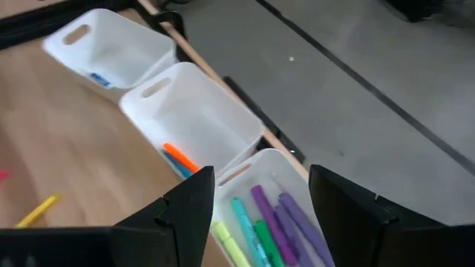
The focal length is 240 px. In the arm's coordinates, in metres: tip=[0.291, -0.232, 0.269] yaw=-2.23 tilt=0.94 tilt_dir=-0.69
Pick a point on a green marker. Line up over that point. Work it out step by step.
Green marker: at (261, 228)
Spot straight below the gripper: (241, 252)
Error right in the picture ≈ 0.029 m
Error up in the picture ≈ 0.030 m
Picture right, in the arm's axes = (cos(yaw), sin(yaw)) = (cos(-2.23), sin(-2.23)) = (-0.612, -0.790)
Picture up, in the arm's axes = (-sin(yaw), cos(yaw)) = (0.790, -0.612)
Move = error right · picture right + error up · picture up = 0.029 · (-0.612, -0.790) + 0.030 · (0.790, -0.612) = (0.006, -0.041) m
Goal = tip + move = (0.291, -0.232) + (0.006, -0.041) = (0.297, -0.273) m
Distance to move = √(0.006² + (-0.041)²) = 0.041 m
Lined up to begin with (within 0.02 m)? 0.041 ≥ 0.02, so no
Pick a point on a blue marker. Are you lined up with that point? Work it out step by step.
Blue marker: at (254, 245)
Spot straight below the gripper: (241, 252)
Error right in the picture ≈ 0.019 m
Error up in the picture ≈ 0.008 m
Picture right, in the arm's axes = (cos(yaw), sin(yaw)) = (cos(-2.23), sin(-2.23)) = (-0.612, -0.790)
Picture up, in the arm's axes = (-sin(yaw), cos(yaw)) = (0.790, -0.612)
Move = error right · picture right + error up · picture up = 0.019 · (-0.612, -0.790) + 0.008 · (0.790, -0.612) = (-0.005, -0.020) m
Goal = tip + move = (0.291, -0.232) + (-0.005, -0.020) = (0.286, -0.252) m
Distance to move = √((-0.005)² + (-0.020)²) = 0.021 m
Lined up (within 0.02 m)? 0.021 ≥ 0.02, so no
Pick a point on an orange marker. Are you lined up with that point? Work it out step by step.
Orange marker: at (175, 153)
Spot straight below the gripper: (241, 252)
Error right in the picture ≈ -0.108 m
Error up in the picture ≈ 0.144 m
Picture right, in the arm's axes = (cos(yaw), sin(yaw)) = (cos(-2.23), sin(-2.23)) = (-0.612, -0.790)
Picture up, in the arm's axes = (-sin(yaw), cos(yaw)) = (0.790, -0.612)
Move = error right · picture right + error up · picture up = -0.108 · (-0.612, -0.790) + 0.144 · (0.790, -0.612) = (0.180, -0.003) m
Goal = tip + move = (0.291, -0.232) + (0.180, -0.003) = (0.471, -0.235) m
Distance to move = √(0.180² + (-0.003)²) = 0.180 m
Lined up (within 0.02 m)? 0.180 ≥ 0.02, so no
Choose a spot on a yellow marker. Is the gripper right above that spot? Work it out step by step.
Yellow marker: at (41, 208)
Spot straight below the gripper: (241, 252)
Error right in the picture ≈ -0.288 m
Error up in the picture ≈ 0.054 m
Picture right, in the arm's axes = (cos(yaw), sin(yaw)) = (cos(-2.23), sin(-2.23)) = (-0.612, -0.790)
Picture up, in the arm's axes = (-sin(yaw), cos(yaw)) = (0.790, -0.612)
Move = error right · picture right + error up · picture up = -0.288 · (-0.612, -0.790) + 0.054 · (0.790, -0.612) = (0.219, 0.194) m
Goal = tip + move = (0.291, -0.232) + (0.219, 0.194) = (0.510, -0.038) m
Distance to move = √(0.219² + 0.194²) = 0.293 m
Lined up (within 0.02 m)? 0.293 ≥ 0.02, so no
